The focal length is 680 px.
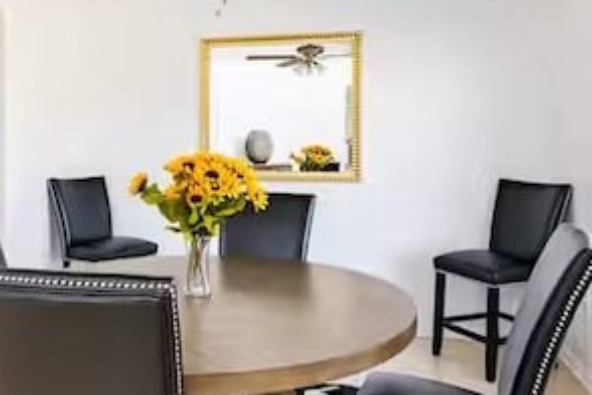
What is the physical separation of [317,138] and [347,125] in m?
0.21

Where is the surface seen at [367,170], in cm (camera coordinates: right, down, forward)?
(45, -18, 448)

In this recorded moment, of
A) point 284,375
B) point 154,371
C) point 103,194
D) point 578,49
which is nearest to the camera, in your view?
point 154,371

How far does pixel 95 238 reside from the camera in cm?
436

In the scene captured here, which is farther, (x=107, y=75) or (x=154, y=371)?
(x=107, y=75)

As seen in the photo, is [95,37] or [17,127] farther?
[95,37]

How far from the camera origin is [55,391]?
133cm

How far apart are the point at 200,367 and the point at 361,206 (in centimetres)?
308

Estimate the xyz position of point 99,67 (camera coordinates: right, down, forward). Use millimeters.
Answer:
(-1403, -927, 4686)

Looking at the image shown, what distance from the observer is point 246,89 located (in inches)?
180

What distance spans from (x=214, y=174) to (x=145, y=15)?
118 inches

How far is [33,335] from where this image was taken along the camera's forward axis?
4.18 ft

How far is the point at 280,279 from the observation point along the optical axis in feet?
8.25

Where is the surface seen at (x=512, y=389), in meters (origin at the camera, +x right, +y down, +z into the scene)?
(0.54, 0.48, 1.82)

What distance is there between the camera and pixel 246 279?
250 centimetres

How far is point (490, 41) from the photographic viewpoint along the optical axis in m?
4.35

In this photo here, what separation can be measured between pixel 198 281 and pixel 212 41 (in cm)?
270

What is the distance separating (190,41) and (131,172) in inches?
39.5

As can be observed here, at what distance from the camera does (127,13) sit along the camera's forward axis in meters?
4.66

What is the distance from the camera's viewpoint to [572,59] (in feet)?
12.7

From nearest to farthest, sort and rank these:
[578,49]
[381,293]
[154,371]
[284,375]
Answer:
[154,371] → [284,375] → [381,293] → [578,49]

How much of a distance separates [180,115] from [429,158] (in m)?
1.69
